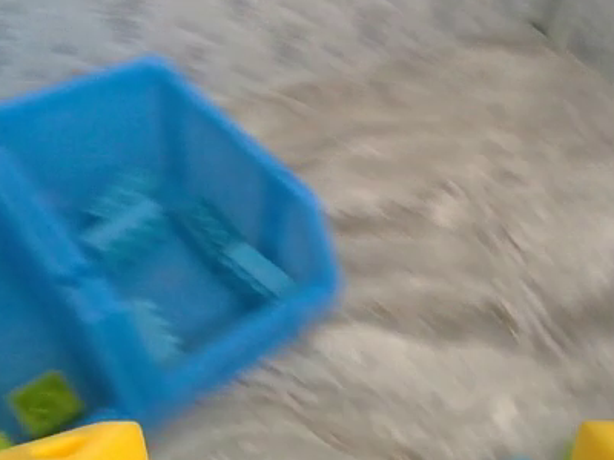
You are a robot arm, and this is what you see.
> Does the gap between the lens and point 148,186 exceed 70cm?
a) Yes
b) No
b
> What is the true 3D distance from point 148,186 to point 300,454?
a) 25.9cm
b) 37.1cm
a
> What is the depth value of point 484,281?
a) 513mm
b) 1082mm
a
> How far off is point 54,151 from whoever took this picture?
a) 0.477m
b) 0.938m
a
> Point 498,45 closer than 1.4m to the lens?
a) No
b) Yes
b
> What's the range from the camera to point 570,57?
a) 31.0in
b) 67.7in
a
